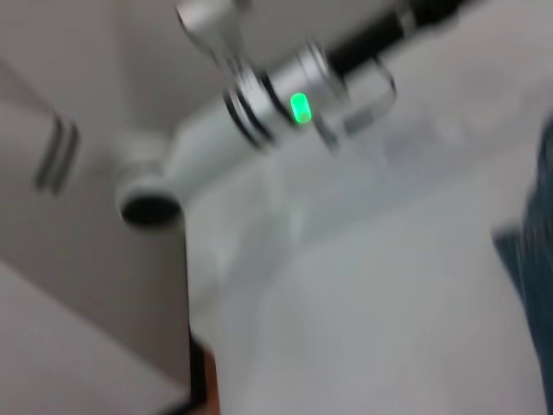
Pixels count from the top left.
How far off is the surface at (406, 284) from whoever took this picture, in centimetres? 38.5
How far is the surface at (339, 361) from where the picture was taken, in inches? 14.5
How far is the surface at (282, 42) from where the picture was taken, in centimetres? 105.7
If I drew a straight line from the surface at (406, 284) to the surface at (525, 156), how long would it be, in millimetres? 149
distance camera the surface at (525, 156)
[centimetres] 42.4
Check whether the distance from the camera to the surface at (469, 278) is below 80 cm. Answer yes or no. yes
